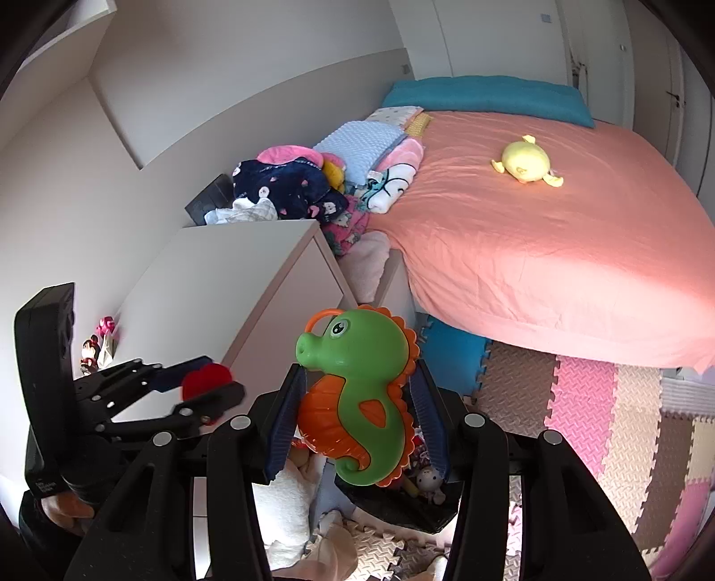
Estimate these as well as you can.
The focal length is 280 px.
**Question:** Work out how far the point at (408, 209) is from the point at (282, 195).
A) 0.388 metres B) 0.783 metres
**Answer:** A)

**Question:** Which is at less depth: the point at (418, 152) or the point at (282, 195)?
A) the point at (418, 152) B) the point at (282, 195)
**Answer:** B)

**Question:** Give me the range from the camera to the point at (408, 209).
A) 0.373 metres B) 1.722 metres C) 0.801 metres D) 0.173 metres
**Answer:** C)

**Question:** How far off is the point at (313, 208) from whoever took this picture?
A) 0.427 metres B) 0.283 metres C) 0.644 metres D) 0.188 metres
**Answer:** C)

